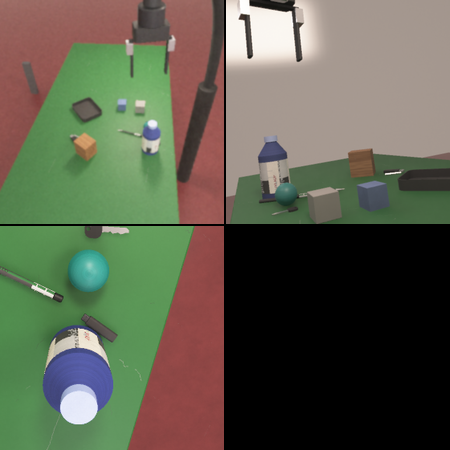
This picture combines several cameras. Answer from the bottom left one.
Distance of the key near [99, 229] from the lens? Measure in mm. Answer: It's 372 millimetres away.
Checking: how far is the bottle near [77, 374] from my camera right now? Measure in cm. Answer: Roughly 29.7 centimetres.
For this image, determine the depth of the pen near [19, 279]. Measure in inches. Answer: The pen near [19, 279] sits about 14.7 inches away.
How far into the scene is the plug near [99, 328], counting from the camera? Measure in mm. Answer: Somewhere near 400 millimetres.
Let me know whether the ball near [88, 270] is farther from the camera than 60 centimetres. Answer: no
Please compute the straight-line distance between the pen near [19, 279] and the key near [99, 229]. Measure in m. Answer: Somewhere around 0.100 metres.
